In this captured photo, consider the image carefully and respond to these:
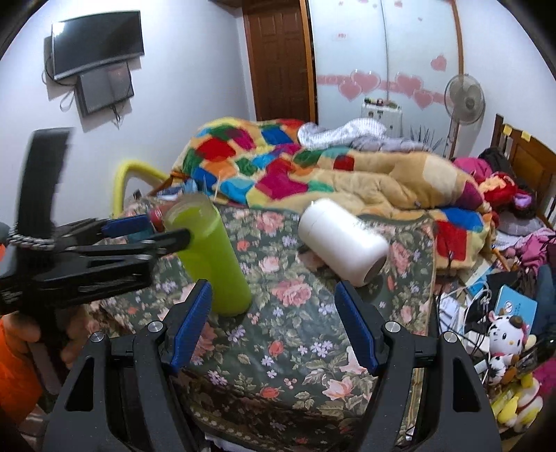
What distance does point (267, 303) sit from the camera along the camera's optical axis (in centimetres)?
29.9

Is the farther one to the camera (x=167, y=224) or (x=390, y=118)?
(x=390, y=118)

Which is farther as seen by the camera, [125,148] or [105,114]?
[125,148]

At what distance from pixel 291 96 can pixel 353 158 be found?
2.138m

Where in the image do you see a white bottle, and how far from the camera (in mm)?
(342, 242), 271 mm

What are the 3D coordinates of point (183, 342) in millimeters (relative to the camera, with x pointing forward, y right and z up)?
(70, -34, -43)

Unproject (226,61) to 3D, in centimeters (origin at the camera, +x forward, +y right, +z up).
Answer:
(189.0, -51.5, 195.5)

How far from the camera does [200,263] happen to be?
0.681 ft

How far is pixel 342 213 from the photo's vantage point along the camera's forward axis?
299 mm

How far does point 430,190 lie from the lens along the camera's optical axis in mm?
498

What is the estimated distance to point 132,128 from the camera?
114.0 centimetres

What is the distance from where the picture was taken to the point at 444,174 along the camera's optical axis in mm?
475

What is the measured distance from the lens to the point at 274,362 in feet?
0.765

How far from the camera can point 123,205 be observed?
1.227m

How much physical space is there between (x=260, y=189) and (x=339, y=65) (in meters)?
1.733

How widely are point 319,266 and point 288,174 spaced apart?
1.540 ft

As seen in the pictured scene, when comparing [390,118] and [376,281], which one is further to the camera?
[390,118]

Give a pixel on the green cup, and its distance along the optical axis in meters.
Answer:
(210, 257), 0.207 meters

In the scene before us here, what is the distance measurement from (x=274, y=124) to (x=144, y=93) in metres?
1.029
